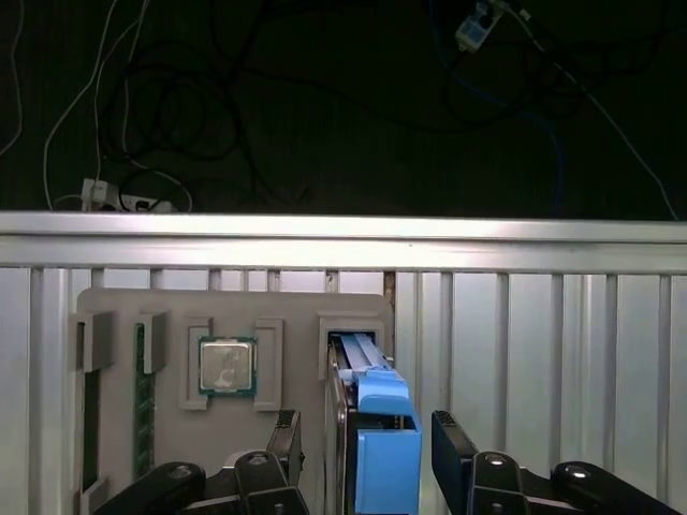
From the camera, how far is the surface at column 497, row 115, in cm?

Around 114.4 cm

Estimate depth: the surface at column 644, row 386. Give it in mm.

Around 301 mm

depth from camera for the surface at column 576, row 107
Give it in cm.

Around 115.3 cm

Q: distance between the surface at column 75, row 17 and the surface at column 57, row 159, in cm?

Around 37.9 cm

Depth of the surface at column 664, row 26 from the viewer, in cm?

Around 115.6 cm

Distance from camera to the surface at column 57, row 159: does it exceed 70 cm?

Yep

